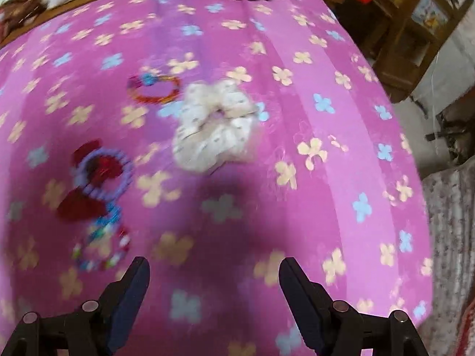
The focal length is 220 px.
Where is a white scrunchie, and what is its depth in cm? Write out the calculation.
Position in the image: (215, 126)
Edges: (178, 118), (252, 134)
Size in the image = √((252 - 178)² + (134 - 118)²) = 76 px
Actual size ≈ 9.1 cm
Distance from the camera = focal length · actual size / size in the image = 220 · 9.1 / 76 = 26.3 cm
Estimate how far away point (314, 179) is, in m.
0.27
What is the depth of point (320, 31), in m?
0.33
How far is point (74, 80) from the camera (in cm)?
29.2
